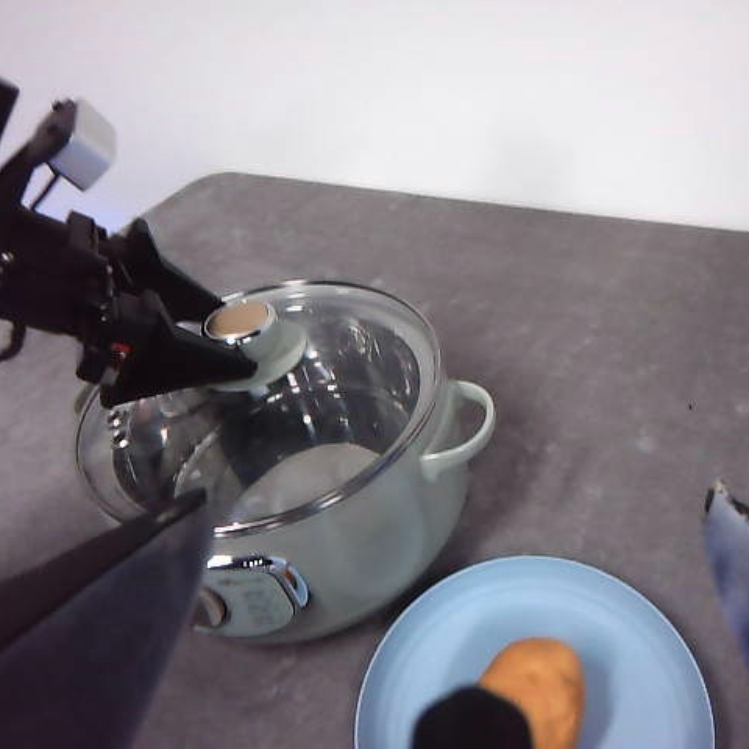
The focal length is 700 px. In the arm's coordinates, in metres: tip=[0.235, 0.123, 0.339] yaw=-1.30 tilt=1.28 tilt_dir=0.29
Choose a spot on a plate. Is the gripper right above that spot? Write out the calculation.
Plate: at (651, 656)
Going straight down, the gripper lands: below the picture
Offset right in the picture ≈ 0.094 m
Offset up in the picture ≈ 0.145 m
Picture right, in the arm's axes = (cos(yaw), sin(yaw)) = (cos(-1.30), sin(-1.30)) = (0.267, -0.964)
Picture up, in the arm's axes = (-sin(yaw), cos(yaw)) = (0.964, 0.267)
Move = offset right · picture right + offset up · picture up = 0.094 · (0.267, -0.964) + 0.145 · (0.964, 0.267) = (0.165, -0.052) m
Target = tip + move = (0.235, 0.123) + (0.165, -0.052) = (0.400, 0.071) m
Distance to move = √(0.165² + (-0.052)²) = 0.173 m
Lined up (within 0.02 m)? 0.173 ≥ 0.02, so no
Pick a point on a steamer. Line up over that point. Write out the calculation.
Steamer: at (415, 515)
Going straight down, the gripper lands: below the picture
Offset right in the picture ≈ -0.045 m
Offset up in the picture ≈ 0.204 m
Picture right, in the arm's axes = (cos(yaw), sin(yaw)) = (cos(-1.30), sin(-1.30)) = (0.267, -0.964)
Picture up, in the arm's axes = (-sin(yaw), cos(yaw)) = (0.964, 0.267)
Move = offset right · picture right + offset up · picture up = -0.045 · (0.267, -0.964) + 0.204 · (0.964, 0.267) = (0.185, 0.098) m
Target = tip + move = (0.235, 0.123) + (0.185, 0.098) = (0.420, 0.221) m
Distance to move = √(0.185² + 0.098²) = 0.209 m
Already lined up (within 0.02 m)? 0.209 ≥ 0.02, so no
